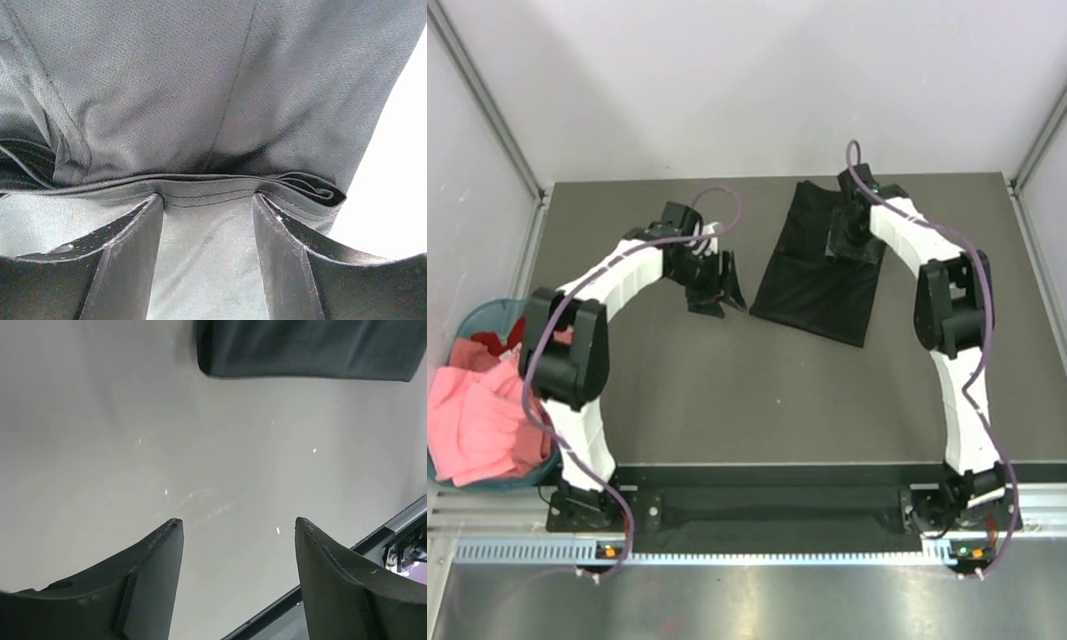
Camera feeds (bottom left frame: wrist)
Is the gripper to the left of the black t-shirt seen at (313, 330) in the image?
Yes.
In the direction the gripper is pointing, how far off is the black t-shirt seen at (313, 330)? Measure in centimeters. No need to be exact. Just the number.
15
